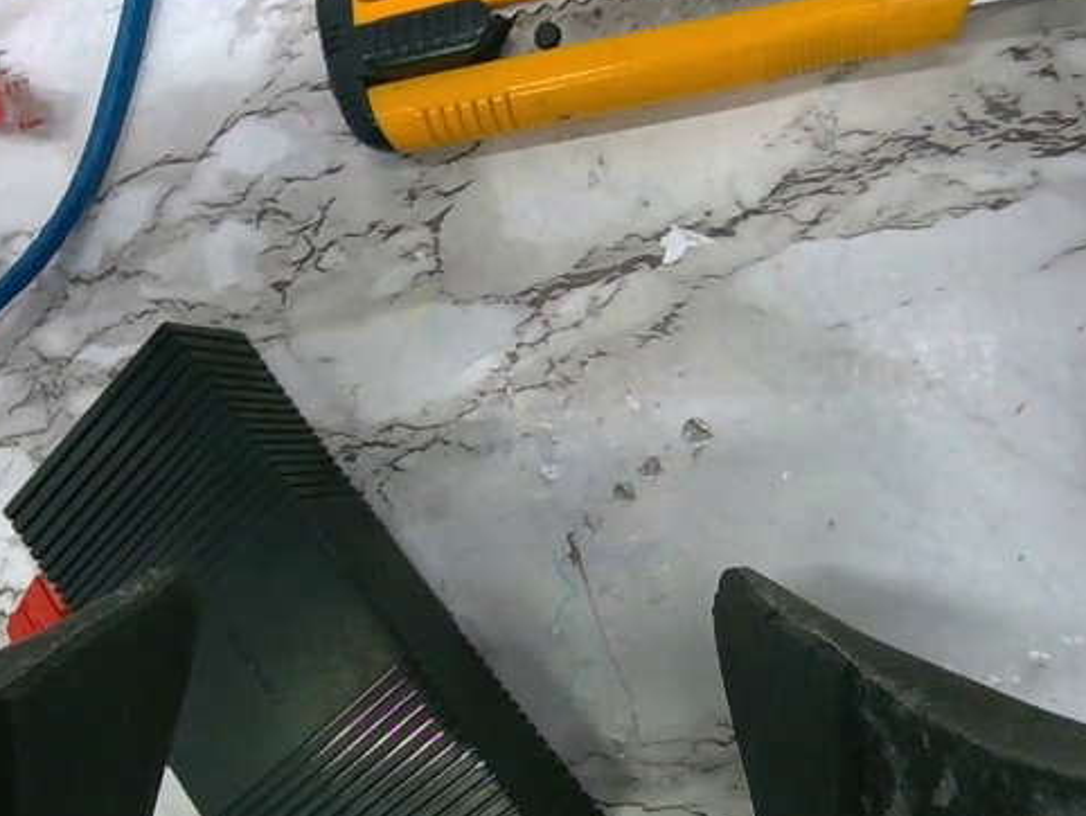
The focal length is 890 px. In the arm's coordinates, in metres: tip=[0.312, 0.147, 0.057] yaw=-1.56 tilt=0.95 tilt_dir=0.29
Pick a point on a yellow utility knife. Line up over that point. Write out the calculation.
Yellow utility knife: pixel (627, 25)
Spot straight below the gripper: (535, 573)
Gap right in the picture ≈ 0.026 m
Gap up in the picture ≈ 0.105 m
Picture right, in the arm's axes = (cos(yaw), sin(yaw)) = (cos(-1.56), sin(-1.56)) = (0.011, -1.000)
Picture up, in the arm's axes = (-sin(yaw), cos(yaw)) = (1.000, 0.011)
Move = gap right * picture right + gap up * picture up = 0.026 * (0.011, -1.000) + 0.105 * (1.000, 0.011) = (0.105, -0.025) m
Target = tip + move = (0.312, 0.147) + (0.105, -0.025) = (0.417, 0.122) m
Length of the move = sqrt(0.105^2 + (-0.025)^2) = 0.108 m
Lined up to begin with (within 0.02 m)? 0.108 >= 0.02, so no
